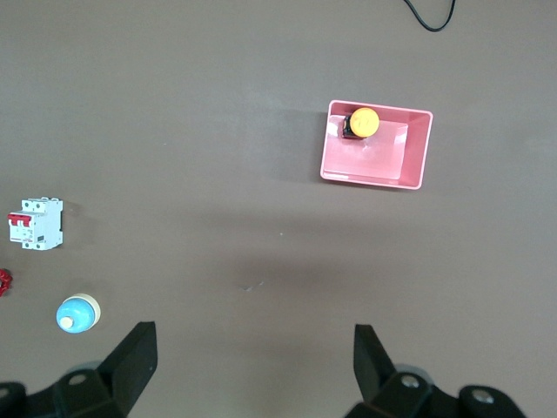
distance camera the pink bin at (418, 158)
~48.8 cm.
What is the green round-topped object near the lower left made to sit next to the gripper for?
The round-topped object near the lower left is blue and white, not green.
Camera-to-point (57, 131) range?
~54.0 cm.
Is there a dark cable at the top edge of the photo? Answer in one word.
Yes
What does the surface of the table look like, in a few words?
Plain grey with faint smudges
